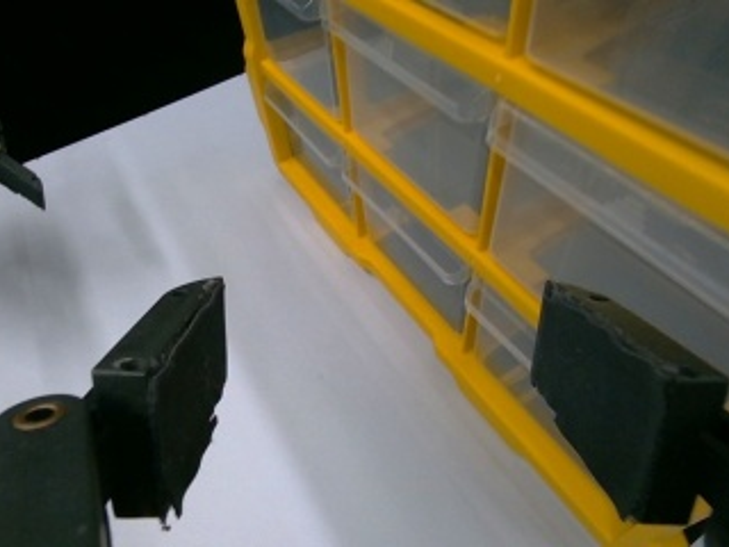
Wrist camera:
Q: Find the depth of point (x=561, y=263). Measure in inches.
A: 7.8 inches
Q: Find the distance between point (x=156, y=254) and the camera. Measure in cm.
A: 42.6 centimeters
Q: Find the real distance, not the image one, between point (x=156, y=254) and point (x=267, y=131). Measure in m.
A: 0.146 meters
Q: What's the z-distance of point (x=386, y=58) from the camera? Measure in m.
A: 0.214 meters
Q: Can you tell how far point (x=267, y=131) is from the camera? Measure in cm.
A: 43.0 centimeters
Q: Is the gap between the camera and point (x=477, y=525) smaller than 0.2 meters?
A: No
